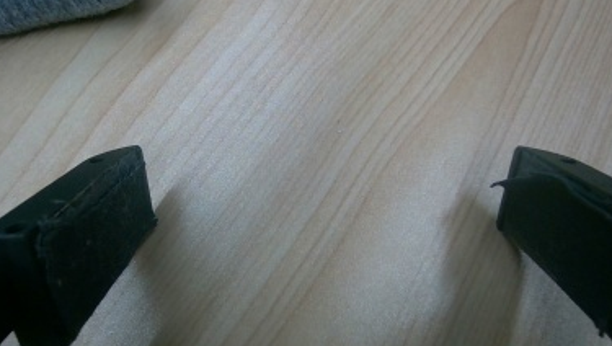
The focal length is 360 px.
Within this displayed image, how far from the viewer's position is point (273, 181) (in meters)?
0.100

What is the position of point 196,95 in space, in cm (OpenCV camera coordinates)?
(-3.4, -2.4, 10.9)

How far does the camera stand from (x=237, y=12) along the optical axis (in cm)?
12.2

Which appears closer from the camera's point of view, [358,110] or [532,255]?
[532,255]

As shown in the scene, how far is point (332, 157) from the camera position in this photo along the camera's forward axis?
103mm

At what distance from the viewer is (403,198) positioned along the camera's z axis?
0.326 ft

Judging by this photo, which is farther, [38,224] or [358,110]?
[358,110]

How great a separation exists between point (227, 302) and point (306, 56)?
3.08 inches

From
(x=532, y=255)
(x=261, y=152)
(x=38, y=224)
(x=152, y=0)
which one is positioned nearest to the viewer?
(x=38, y=224)

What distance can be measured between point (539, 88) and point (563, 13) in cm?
3.6

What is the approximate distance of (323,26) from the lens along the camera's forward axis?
12.0cm

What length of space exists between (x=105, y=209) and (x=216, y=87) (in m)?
0.057

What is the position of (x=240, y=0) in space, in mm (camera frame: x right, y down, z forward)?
(-23, -61, 124)

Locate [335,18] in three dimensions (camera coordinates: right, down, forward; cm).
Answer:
(1.0, -5.3, 12.2)

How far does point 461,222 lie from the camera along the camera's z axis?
9.7cm

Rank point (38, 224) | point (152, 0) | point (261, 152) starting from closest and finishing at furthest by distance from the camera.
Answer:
point (38, 224)
point (261, 152)
point (152, 0)

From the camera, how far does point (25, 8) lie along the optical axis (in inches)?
4.36

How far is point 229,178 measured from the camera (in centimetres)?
10.0

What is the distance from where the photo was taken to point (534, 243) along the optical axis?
0.254 ft

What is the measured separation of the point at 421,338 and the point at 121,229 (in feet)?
0.241

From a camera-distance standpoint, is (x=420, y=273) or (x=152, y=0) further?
(x=152, y=0)

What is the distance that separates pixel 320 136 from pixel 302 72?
0.023 metres

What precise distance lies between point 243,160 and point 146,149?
29 millimetres
